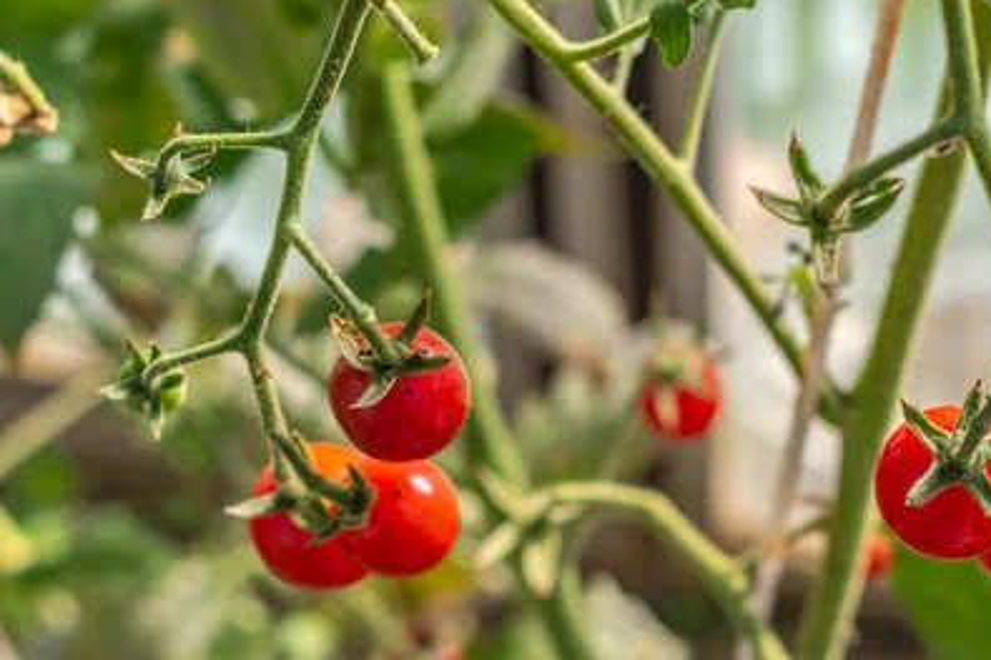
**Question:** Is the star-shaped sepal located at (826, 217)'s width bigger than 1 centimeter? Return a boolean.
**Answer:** True

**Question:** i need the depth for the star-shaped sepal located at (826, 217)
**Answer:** About 31.9 centimeters

